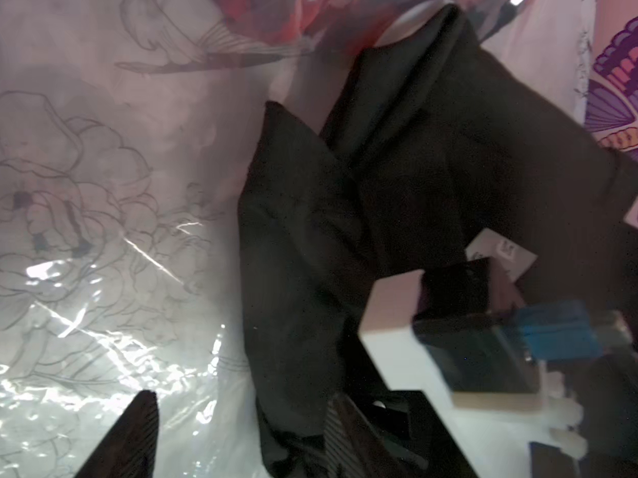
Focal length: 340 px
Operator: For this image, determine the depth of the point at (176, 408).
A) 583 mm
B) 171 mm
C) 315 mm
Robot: B)
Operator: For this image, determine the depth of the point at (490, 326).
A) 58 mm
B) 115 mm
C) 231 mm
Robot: B)
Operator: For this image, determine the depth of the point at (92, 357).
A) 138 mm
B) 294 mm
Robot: A)
